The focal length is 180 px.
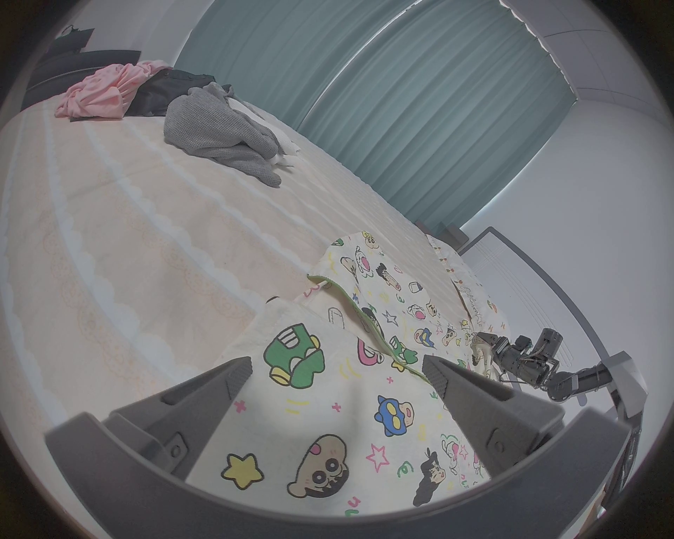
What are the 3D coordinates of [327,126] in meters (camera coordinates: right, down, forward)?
(-0.061, -1.087, 1.162)

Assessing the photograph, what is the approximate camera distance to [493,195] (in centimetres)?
126.9

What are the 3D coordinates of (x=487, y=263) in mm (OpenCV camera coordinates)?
(1046, -40, 1023)

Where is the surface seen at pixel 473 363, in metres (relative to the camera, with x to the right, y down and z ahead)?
(0.318, 0.217, 0.325)

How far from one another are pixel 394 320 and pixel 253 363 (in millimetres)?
197

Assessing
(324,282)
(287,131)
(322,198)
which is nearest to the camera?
(324,282)

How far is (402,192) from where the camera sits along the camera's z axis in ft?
4.59

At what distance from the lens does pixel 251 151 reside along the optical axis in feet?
0.86

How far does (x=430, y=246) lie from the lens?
100.3cm

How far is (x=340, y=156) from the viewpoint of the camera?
1283 millimetres

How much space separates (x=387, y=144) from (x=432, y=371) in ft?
5.06

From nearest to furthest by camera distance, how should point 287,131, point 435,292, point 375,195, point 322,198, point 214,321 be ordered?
point 214,321, point 322,198, point 435,292, point 287,131, point 375,195

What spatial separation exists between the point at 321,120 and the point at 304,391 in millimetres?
1593

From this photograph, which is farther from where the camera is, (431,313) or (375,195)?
(375,195)

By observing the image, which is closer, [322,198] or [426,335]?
[426,335]

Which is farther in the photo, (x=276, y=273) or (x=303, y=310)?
(x=276, y=273)

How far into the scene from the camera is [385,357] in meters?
0.18

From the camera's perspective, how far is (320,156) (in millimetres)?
804

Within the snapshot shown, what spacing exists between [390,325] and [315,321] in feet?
0.45

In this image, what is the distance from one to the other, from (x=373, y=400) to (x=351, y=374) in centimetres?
3.3

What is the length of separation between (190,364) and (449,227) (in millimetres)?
1869

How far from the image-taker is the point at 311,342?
0.13 metres

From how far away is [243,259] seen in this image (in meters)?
0.16
